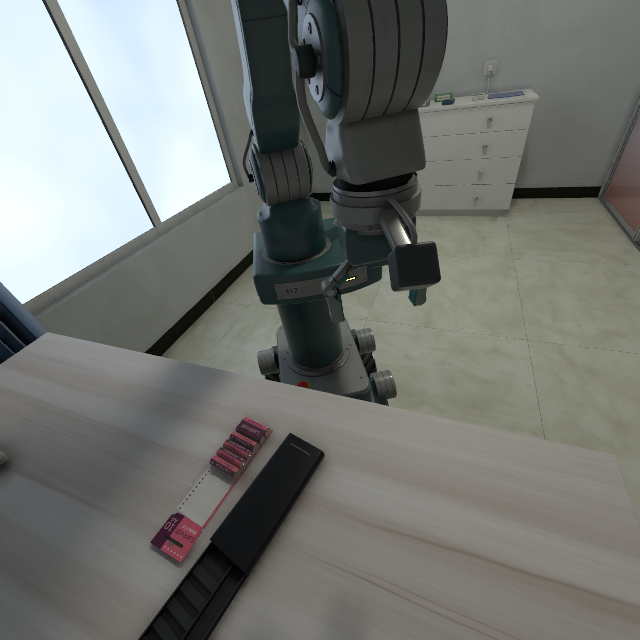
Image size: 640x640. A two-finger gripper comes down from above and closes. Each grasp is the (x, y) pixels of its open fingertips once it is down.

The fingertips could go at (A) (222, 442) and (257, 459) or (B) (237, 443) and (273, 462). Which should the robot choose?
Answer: A

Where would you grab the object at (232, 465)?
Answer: [[226, 437], [262, 454]]

